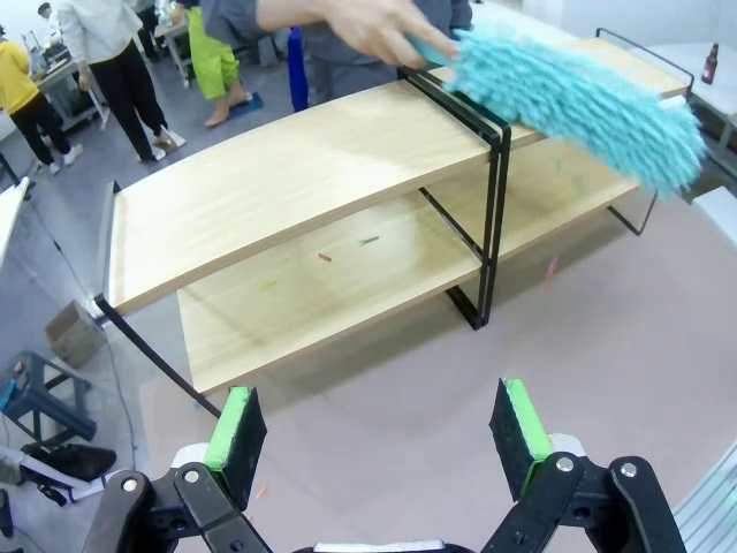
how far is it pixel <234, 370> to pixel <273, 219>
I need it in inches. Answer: 8.5
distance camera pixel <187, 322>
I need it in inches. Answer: 21.1
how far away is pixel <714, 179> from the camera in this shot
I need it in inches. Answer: 60.4
